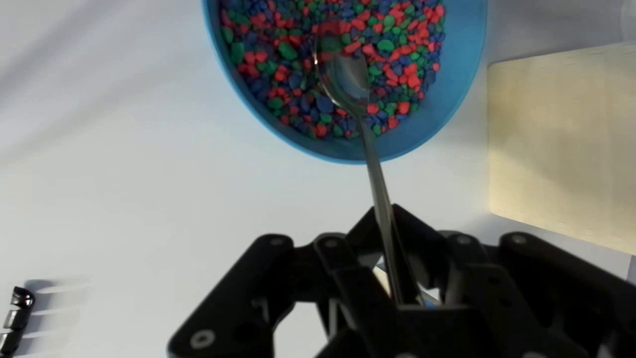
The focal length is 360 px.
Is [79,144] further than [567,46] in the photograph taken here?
No

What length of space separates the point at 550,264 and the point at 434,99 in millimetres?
159

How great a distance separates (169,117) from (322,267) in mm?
168

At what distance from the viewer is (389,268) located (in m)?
0.10

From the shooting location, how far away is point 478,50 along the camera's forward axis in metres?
0.24

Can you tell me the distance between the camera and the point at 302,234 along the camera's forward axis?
0.28 metres

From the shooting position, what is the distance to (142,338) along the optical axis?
0.812ft

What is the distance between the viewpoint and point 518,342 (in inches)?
2.88

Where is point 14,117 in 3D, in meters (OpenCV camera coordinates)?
(-0.168, -0.035, 0.200)

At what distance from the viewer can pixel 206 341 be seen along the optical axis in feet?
0.27

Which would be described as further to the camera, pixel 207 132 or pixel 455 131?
pixel 455 131

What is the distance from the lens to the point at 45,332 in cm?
22.4

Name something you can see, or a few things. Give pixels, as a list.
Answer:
- metal spoon [376, 174]

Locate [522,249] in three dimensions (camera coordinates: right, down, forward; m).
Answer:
(0.065, 0.022, 0.118)

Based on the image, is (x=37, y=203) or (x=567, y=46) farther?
(x=567, y=46)

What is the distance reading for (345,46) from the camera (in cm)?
23.4

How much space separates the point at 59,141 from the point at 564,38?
42.9 centimetres

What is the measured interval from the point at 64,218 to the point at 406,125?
0.22 meters
